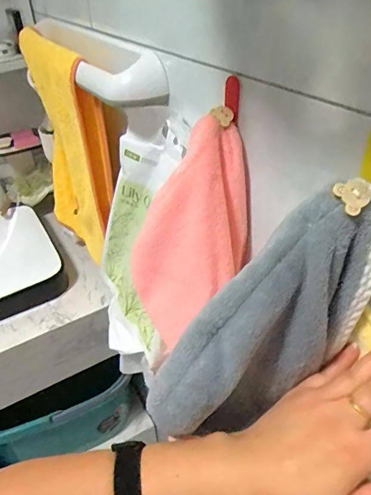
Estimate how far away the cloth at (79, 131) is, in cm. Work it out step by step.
Edge pixels: (49, 40), (97, 263)
True size ≈ 39.9 cm
Apparent size = √((97 - 49)² + (263 - 40)²) = 228 px
Focal length ≈ 400 px
Distance = focal length · true size / apparent size = 400 · 39.9 / 228 = 70.0 cm
